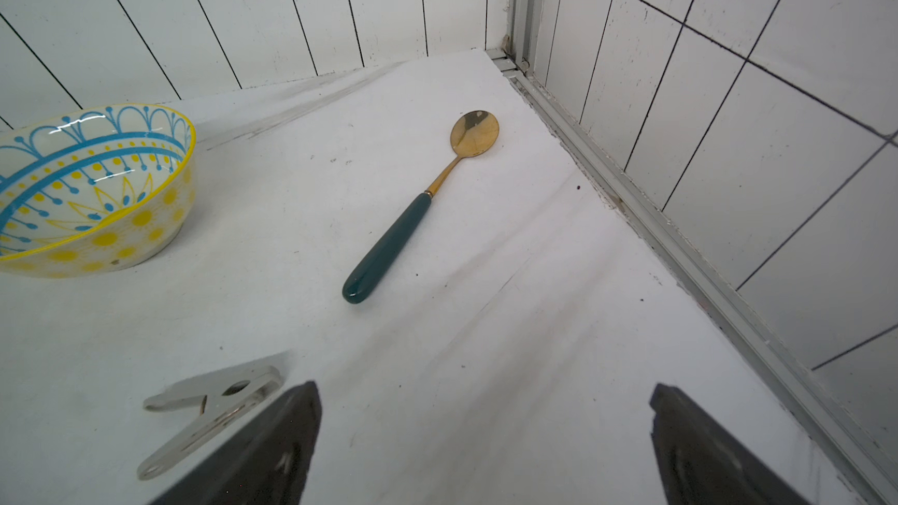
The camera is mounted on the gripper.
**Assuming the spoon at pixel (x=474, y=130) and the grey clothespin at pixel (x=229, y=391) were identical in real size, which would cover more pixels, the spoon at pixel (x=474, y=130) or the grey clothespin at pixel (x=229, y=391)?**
the grey clothespin

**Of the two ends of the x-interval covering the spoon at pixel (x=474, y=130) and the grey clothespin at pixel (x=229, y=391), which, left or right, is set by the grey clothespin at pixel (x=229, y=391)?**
left

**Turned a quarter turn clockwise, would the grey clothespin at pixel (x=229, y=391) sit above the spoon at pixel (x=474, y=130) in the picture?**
yes

